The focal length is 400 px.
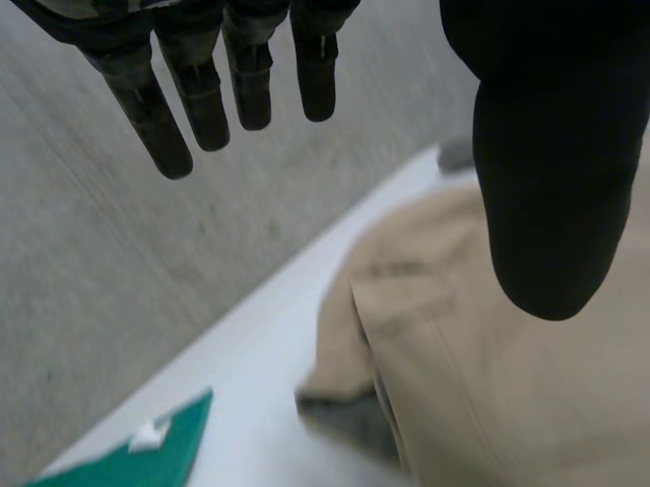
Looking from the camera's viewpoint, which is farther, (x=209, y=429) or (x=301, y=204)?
(x=301, y=204)

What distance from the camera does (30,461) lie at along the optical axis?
556 mm

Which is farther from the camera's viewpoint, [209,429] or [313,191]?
[313,191]

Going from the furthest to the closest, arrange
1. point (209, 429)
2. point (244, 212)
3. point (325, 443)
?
point (244, 212), point (209, 429), point (325, 443)

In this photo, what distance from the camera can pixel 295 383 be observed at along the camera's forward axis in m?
0.39

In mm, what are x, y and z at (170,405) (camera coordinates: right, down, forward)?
(-198, 202, 504)

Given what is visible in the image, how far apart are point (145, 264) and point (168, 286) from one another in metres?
0.05

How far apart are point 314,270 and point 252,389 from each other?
10.19 inches

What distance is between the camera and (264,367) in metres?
0.45

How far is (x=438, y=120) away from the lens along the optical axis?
3.349 ft

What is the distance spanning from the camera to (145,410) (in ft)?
1.76

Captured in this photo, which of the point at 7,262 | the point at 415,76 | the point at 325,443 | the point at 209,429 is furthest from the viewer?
the point at 415,76

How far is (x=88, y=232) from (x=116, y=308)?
0.408 ft

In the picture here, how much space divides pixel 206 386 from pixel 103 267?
0.882 ft

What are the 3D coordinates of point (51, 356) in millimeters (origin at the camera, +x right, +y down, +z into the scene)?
(-398, 159, 572)

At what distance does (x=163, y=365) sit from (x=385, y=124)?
0.69 meters

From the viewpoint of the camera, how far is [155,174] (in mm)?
657

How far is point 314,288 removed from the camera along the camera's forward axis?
1.887 feet

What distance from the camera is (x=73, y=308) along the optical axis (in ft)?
1.93

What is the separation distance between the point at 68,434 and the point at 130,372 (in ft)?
0.37

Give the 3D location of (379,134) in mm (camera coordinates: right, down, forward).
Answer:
(122, -259, 915)

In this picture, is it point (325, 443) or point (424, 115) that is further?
point (424, 115)

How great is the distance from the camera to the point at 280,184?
0.78 metres
